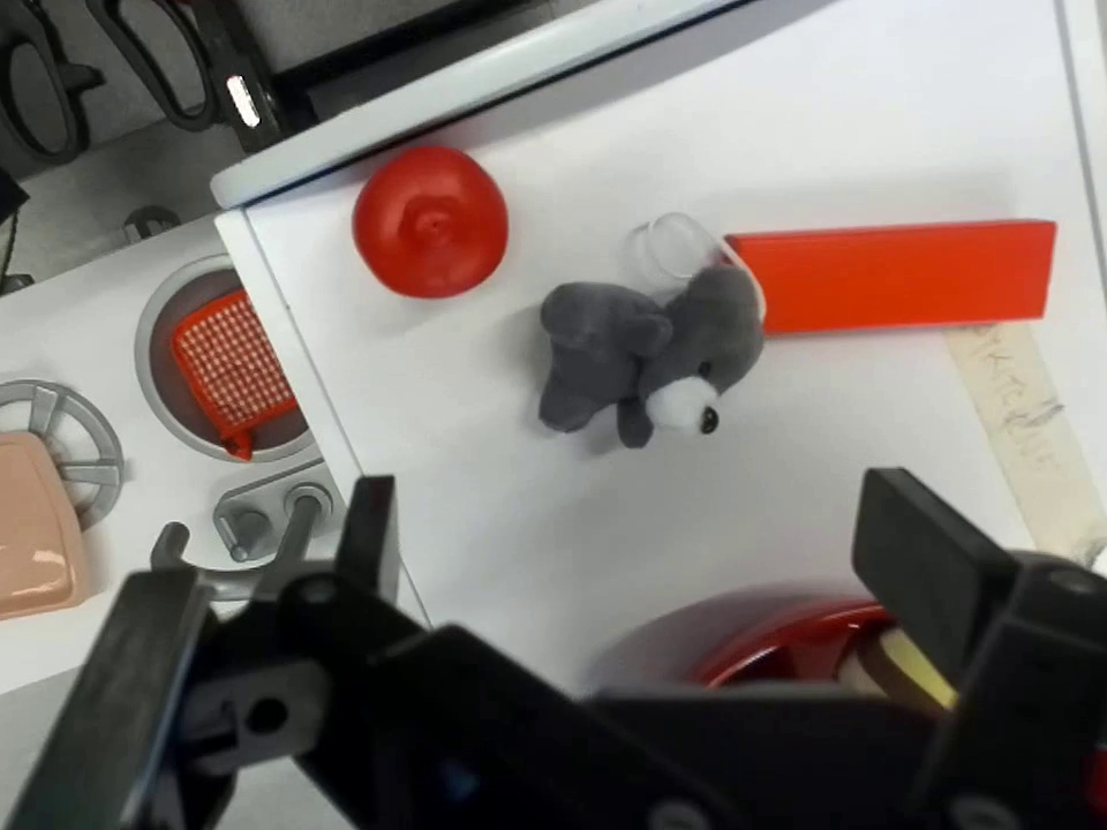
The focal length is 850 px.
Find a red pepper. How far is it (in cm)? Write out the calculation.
Position in the image: (430, 223)
Edges: (370, 270), (492, 179)
Apparent span = sqrt((492 - 370)**2 + (270 - 179)**2) = 152 px
Real span ~ 3.8 cm
Depth = focal length * real span / apparent span = 850 * 3.8 / 152 = 21.2 cm
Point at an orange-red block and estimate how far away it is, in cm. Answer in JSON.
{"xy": [895, 277], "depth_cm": 24.8}
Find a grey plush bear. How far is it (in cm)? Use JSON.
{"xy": [607, 351], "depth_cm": 23.6}
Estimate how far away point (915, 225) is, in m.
0.25
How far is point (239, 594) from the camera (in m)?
0.53
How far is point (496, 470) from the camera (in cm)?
27.6
